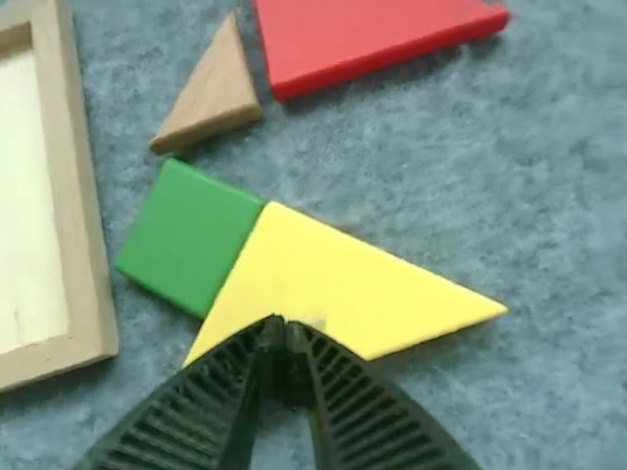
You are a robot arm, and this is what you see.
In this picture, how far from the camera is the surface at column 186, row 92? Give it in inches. 6.2 in
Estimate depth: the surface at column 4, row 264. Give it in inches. 6.5 in
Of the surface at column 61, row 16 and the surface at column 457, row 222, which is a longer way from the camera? The surface at column 61, row 16
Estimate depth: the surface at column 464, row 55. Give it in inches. 6.0 in
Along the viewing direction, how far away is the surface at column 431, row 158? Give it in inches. 5.8 in
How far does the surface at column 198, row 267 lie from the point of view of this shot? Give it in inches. 5.7 in
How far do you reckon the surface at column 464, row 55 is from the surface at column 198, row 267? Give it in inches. 3.8 in
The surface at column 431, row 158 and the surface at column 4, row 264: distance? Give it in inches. 5.3 in
